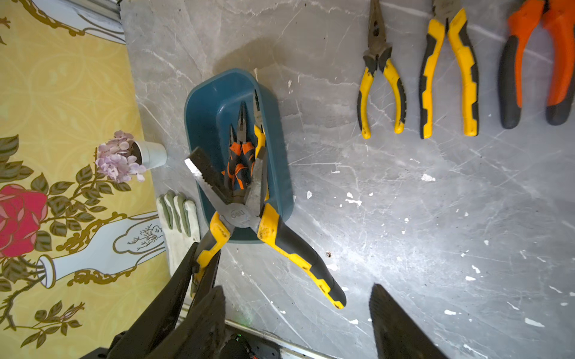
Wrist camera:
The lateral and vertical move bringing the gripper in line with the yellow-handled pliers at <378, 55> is 10.3 cm to the right and 10.6 cm up.
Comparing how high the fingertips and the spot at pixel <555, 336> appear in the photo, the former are higher.
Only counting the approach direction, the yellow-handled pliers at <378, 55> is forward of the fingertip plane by 22.9 cm.
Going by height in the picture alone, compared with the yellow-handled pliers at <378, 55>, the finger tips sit lower.
